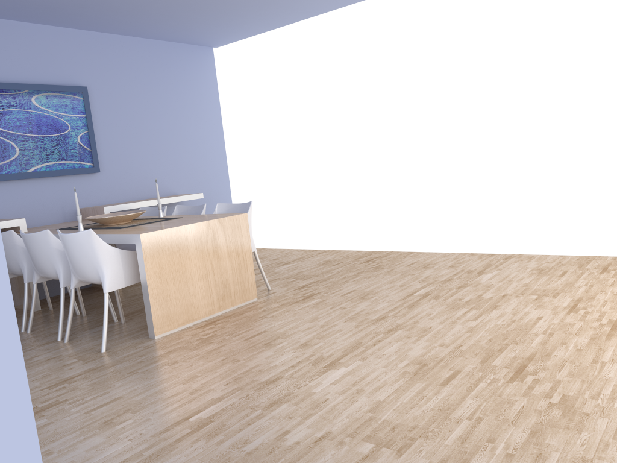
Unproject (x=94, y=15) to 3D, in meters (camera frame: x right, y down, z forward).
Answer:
(-2.09, -2.11, 5.21)

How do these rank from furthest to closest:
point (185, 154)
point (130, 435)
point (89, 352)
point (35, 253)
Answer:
1. point (185, 154)
2. point (35, 253)
3. point (89, 352)
4. point (130, 435)

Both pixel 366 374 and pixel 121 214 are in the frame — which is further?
pixel 121 214

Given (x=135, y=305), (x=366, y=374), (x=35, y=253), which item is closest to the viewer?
(x=366, y=374)

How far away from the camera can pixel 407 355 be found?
2.83 meters

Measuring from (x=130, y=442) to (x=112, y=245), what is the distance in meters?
3.51

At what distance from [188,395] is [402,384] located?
3.41 ft

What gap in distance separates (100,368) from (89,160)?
3135 mm

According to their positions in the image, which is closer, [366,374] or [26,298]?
[366,374]

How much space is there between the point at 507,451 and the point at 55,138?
199 inches

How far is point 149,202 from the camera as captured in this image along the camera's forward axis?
5.76 meters

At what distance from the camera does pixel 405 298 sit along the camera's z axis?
3.94 metres

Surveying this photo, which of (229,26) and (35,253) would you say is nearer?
(35,253)

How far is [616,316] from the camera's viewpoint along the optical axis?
3.09 meters

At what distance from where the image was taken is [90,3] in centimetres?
487

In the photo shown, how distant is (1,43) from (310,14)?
3124 mm

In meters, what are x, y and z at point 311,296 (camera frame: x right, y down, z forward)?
(0.03, 0.52, 4.30)

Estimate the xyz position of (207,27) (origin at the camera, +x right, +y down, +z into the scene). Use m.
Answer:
(-1.15, -2.32, 6.07)

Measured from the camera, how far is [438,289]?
4.09 m

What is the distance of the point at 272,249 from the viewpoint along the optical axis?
6898mm

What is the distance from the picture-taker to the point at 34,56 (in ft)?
17.3

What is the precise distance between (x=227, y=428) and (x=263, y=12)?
4.70 m

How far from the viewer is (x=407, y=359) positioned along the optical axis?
278cm
